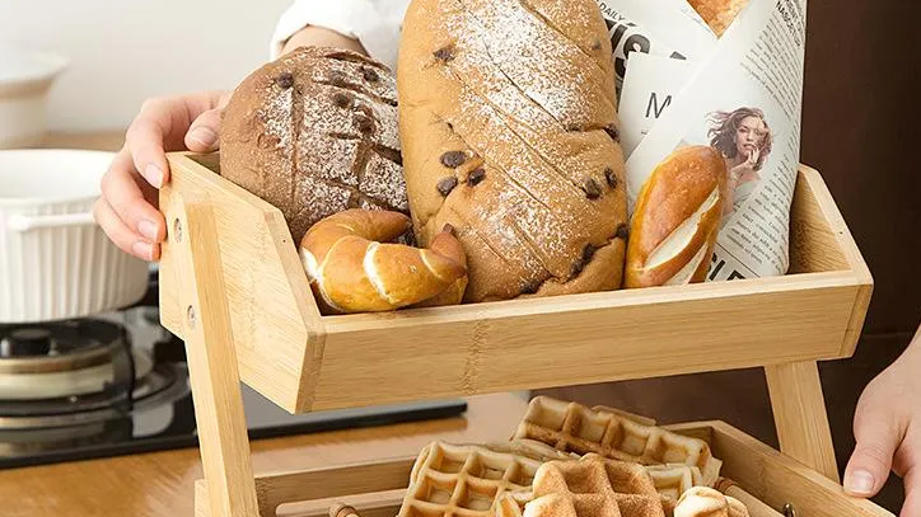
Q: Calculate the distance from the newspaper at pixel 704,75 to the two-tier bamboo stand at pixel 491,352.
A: Approximately 0.7 feet.
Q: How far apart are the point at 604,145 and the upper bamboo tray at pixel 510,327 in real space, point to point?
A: It's about 0.4 feet.
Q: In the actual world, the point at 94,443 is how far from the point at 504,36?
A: Roughly 2.1 feet in a straight line.
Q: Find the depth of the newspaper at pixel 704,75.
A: 4.4 feet or so.
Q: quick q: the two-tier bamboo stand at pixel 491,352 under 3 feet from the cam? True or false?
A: False.
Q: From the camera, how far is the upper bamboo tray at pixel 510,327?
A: About 4.1 feet from the camera.
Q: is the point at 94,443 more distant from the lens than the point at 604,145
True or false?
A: True.
